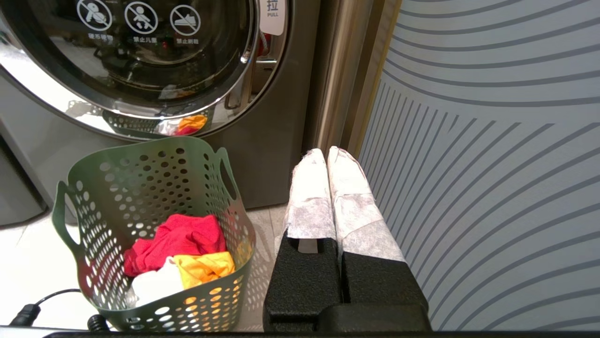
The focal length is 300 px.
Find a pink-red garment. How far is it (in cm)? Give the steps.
Pixel: (188, 235)
Endpoints: (124, 254), (219, 227)
Size in pixels = sqrt((219 - 124)^2 + (254 - 227)^2) = 99 px
True size ≈ 23.7 cm
Distance from the camera = focal length * true size / size in pixels = 300 * 23.7 / 99 = 71.8 cm
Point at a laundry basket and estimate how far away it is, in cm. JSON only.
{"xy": [140, 182], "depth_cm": 70.8}
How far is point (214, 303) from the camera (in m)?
0.480
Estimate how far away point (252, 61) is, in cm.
63.0
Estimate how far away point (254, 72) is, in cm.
64.6
